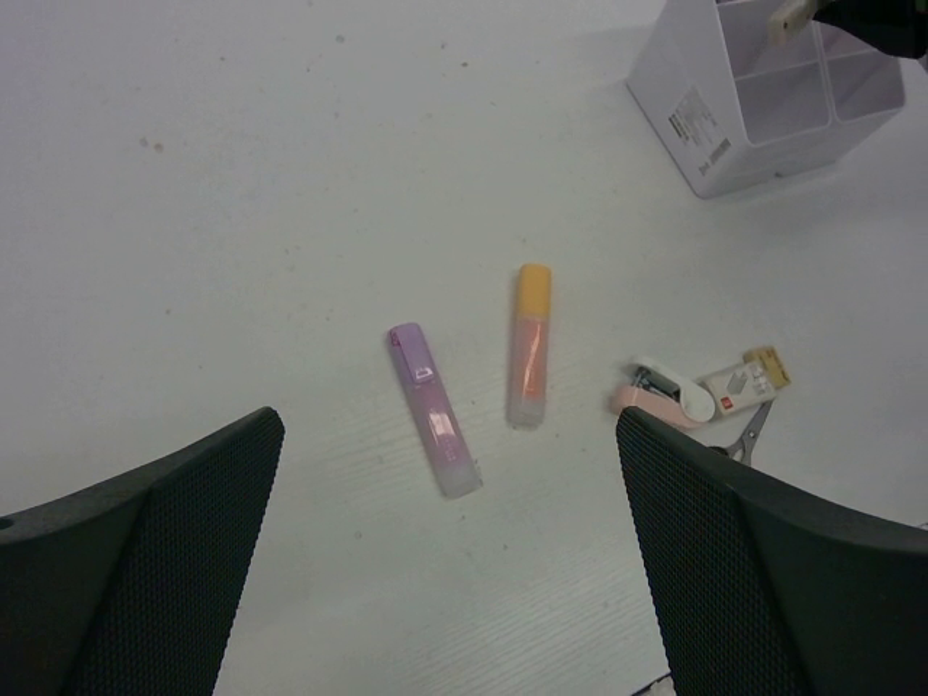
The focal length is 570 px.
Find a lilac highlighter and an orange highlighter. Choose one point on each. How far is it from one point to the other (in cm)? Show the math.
Lilac highlighter: at (440, 431), depth ~ 36.2 cm
Orange highlighter: at (532, 303), depth ~ 40.1 cm
Gap across the image ~ 10.6 cm
Depth gap = 40.1 - 36.2 = 3.9 cm
Total distance = sqrt(gap across the image**2 + depth gap**2) = sqrt(10.6**2 + 3.9**2) = 11.3 cm
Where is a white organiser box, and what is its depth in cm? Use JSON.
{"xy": [746, 112], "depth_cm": 44.9}
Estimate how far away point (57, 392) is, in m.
0.333
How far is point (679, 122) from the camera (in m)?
0.481
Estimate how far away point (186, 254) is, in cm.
38.0
